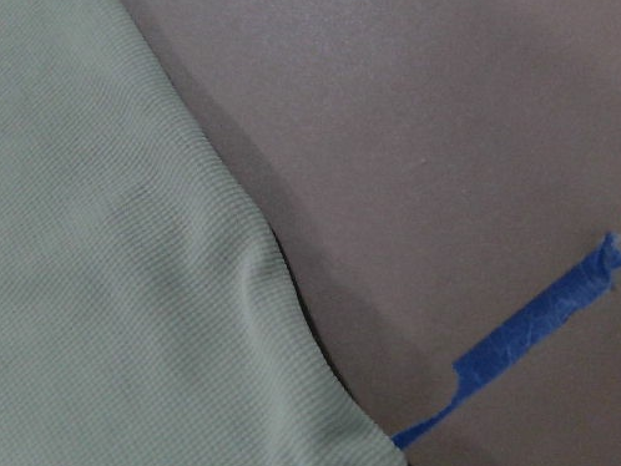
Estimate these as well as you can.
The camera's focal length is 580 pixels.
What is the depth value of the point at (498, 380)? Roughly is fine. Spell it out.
One hundred fifty-five millimetres
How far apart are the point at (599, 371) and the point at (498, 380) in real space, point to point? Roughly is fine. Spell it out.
Twenty-six millimetres
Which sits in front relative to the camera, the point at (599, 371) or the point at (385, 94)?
The point at (599, 371)
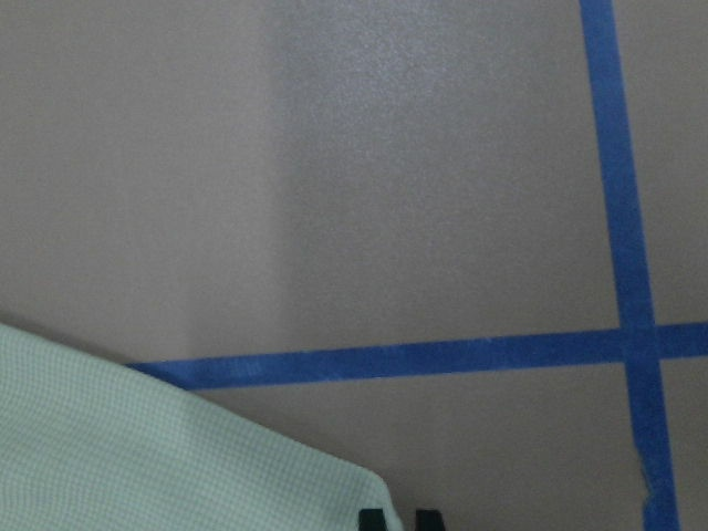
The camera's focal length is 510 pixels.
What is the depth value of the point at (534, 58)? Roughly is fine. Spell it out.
One hundred sixty-four millimetres
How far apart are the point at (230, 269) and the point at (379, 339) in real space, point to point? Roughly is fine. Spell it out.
Fifty-four millimetres
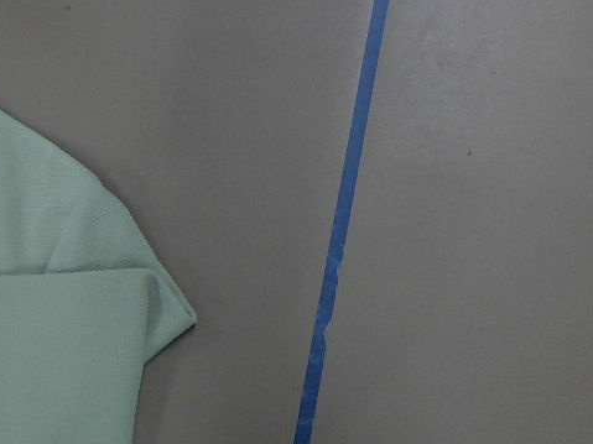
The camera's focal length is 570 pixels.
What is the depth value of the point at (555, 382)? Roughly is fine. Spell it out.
Three hundred fifty-seven millimetres
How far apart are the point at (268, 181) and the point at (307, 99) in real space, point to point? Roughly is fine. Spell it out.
Sixty-two millimetres
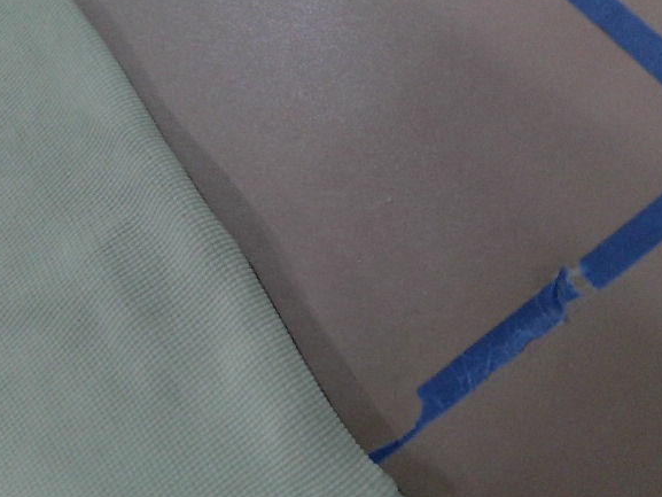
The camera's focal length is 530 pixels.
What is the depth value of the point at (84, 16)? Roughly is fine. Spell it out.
Two hundred four millimetres
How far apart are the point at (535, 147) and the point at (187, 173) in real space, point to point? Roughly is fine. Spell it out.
One hundred fifteen millimetres
